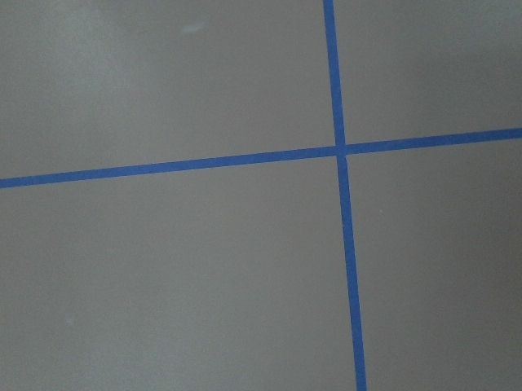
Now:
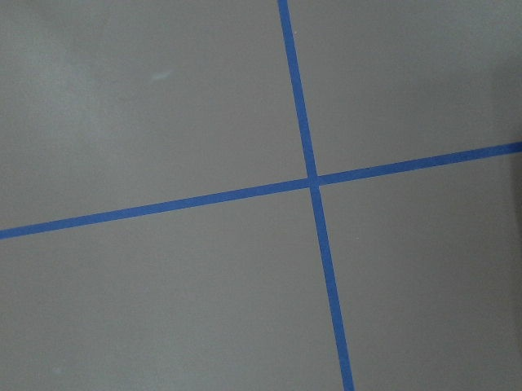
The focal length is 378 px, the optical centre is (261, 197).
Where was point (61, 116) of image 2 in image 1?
[86, 64]
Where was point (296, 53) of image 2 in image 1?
[334, 14]
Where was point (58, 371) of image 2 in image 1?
[70, 321]
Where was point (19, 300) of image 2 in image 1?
[35, 248]
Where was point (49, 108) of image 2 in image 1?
[74, 55]
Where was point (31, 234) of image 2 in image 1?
[49, 183]
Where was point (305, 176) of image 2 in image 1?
[333, 144]
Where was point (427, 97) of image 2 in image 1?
[467, 71]
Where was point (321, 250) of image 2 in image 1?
[343, 220]
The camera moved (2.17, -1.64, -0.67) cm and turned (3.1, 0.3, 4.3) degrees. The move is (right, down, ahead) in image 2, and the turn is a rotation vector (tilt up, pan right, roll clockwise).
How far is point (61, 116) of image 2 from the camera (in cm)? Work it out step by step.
In image 1: (86, 64)
Lens distortion: small
With the camera's turn undone = (86, 64) rotated by (-3.1, -0.3, -4.3) degrees = (78, 100)
Parallax in x = 78 − 61 = 17 px
Pixels from centre = 78 − 261 = -183 px
Depth = (focal length × move right − pixels from centre × move ahead) / parallax = (378 × 2.17 − (-183) × (-0.67)) / 17 = (820.26 − 122.61) / 17 = 697.65 / 17 = 41.0 cm
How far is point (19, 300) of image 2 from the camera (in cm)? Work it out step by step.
In image 1: (35, 248)
Lens distortion: small
With the camera's turn undone = (35, 248) rotated by (-3.1, -0.3, -4.3) degrees = (35, 286)
Parallax in x = 35 − 19 = 16 px
Pixels from centre = 35 − 261 = -226 px
Depth = (focal length × move right − pixels from centre × move ahead) / parallax = (378 × 2.17 − (-226) × (-0.67)) / 16 = (820.26 − 151.42) / 16 = 668.84 / 16 = 41.8 cm
